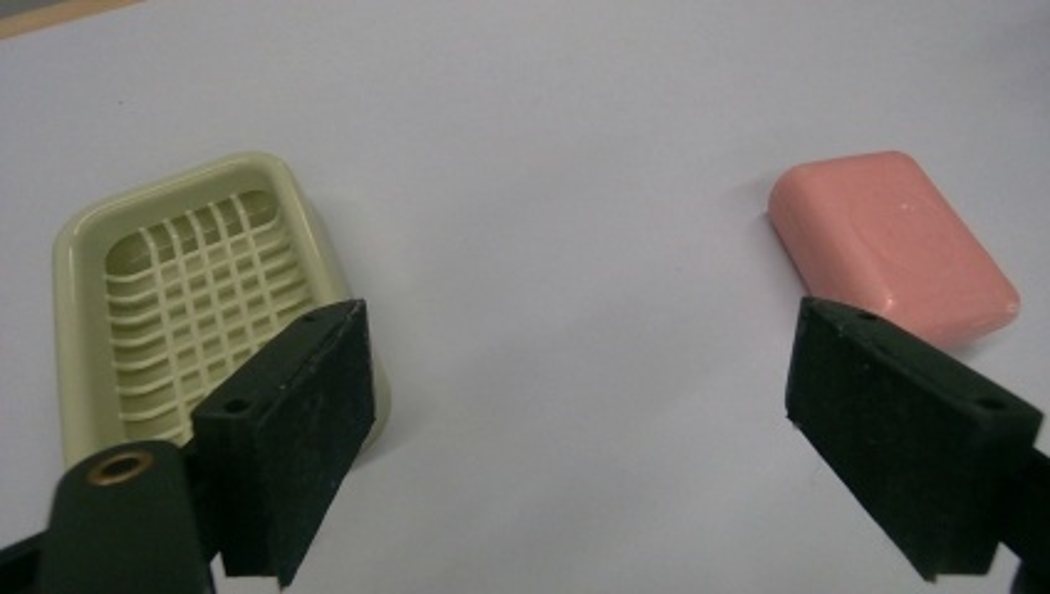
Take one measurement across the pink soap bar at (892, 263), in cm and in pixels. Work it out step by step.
True span ≈ 7.8 cm
Opposite edges: (814, 163), (954, 342)
Span in the image = √((954 − 814)² + (342 − 163)²) = 227 px
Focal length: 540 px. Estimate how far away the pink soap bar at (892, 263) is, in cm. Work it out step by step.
Depth = focal length × true span ÷ span in the image = 540 × 7.8 ÷ 227 = 18.6 cm
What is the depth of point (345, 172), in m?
0.244
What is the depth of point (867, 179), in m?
0.199
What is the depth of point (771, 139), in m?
0.246
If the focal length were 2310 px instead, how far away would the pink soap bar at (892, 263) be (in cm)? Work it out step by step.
Depth = focal length × true span ÷ span in the image = 2310 × 7.8 ÷ 227 = 79.4 cm
